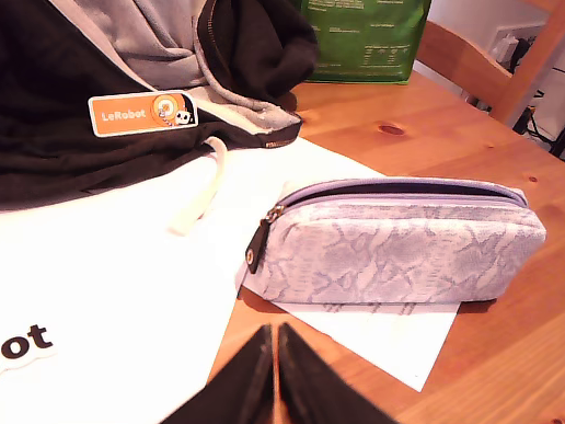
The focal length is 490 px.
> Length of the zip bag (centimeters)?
18.8 centimeters
